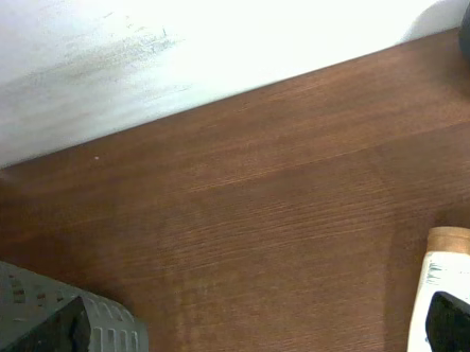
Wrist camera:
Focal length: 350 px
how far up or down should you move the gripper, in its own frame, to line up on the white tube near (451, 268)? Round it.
down by 14 centimeters

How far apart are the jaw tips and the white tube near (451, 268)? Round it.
30 centimeters

